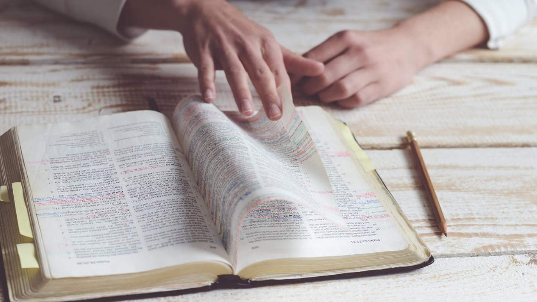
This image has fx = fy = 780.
[request] Camera distance of the open book? Answer in a sentence.
[reply] The distance from the camera to the open book is 59.2 centimetres.
[request] How far does the wooden pencil lie from the point of view of this shot? Answer in a sentence.
[reply] The camera sees the wooden pencil at a depth of 66.2 centimetres.
[request] Give me the depth of the yellow sticky note tab seen at <21, 210>. Answer in a sentence.
[reply] In camera coordinates, the yellow sticky note tab seen at <21, 210> has a depth of 57.7 centimetres.
[request] I want to know how far point <138, 217> is from the camera. Answer in a sentence.
[reply] The z-distance from the camera to point <138, 217> is 57.8 centimetres.
[request] What's the depth of point <363, 279> in this frame? Answer in a sentence.
[reply] Point <363, 279> has a depth from the camera of 58.6 centimetres.
[request] How far apart are the wooden pencil seen at <429, 184> and point <167, 180> in real space, point to point? Answer in a sentence.
[reply] Measured in 3D, the distance from the wooden pencil seen at <429, 184> to point <167, 180> is 22.9 centimetres.
[request] Report the depth value at point <205, 273>. Answer in a sentence.
[reply] The range from the camera to point <205, 273> is 56.3 centimetres.
[request] Depth estimate for point <167, 180>, please. Answer in a sentence.
[reply] The camera depth at point <167, 180> is 60.3 centimetres.
